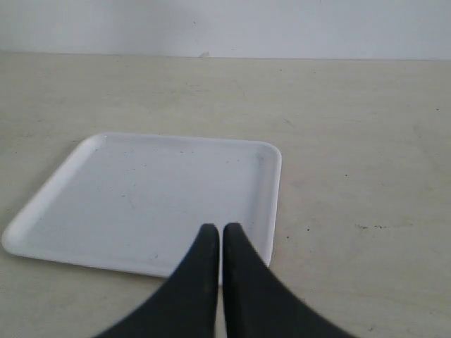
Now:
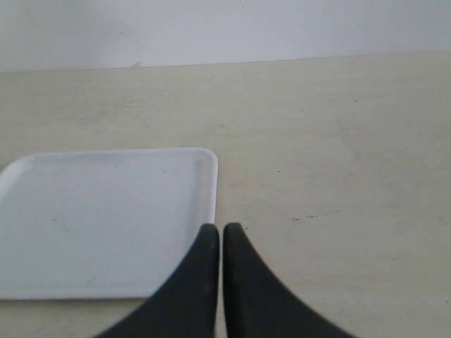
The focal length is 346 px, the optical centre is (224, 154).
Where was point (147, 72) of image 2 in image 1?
[215, 63]
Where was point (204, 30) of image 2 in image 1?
[276, 24]
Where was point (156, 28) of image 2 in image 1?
[229, 19]
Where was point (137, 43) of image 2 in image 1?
[209, 33]
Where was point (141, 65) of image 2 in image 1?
[210, 55]
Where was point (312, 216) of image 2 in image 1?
[381, 226]
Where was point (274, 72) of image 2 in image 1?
[346, 72]
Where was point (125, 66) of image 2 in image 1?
[194, 55]
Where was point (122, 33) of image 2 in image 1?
[195, 22]
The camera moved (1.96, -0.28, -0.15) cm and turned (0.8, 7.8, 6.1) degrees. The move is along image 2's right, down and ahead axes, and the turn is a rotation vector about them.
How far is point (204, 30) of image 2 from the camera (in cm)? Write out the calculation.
Match in image 1: (276, 24)
Lens distortion: small
Without the rotation = (276, 24) rotated by (-0.8, -7.8, -6.1) degrees = (215, 28)
Disparity in x = 215 - 204 = 11 px
Pixels from centre = 215 - 224 = -9 px
Depth = (focal length * move right - pixels from centre * move ahead) / disparity = (346 * 1.96 - (-9) * (-0.15)) / 11 = (678.16 - 1.35) / 11 = 676.81 / 11 = 61.5 cm
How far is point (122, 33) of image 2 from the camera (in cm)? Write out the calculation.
Match in image 1: (195, 22)
Lens distortion: small
Without the rotation = (195, 22) rotated by (-0.8, -7.8, -6.1) degrees = (133, 31)
Disparity in x = 133 - 122 = 11 px
Pixels from centre = 133 - 224 = -91 px
Depth = (focal length * move right - pixels from centre * move ahead) / disparity = (346 * 1.96 - (-91) * (-0.15)) / 11 = (678.16 - 13.65) / 11 = 664.51 / 11 = 60.4 cm
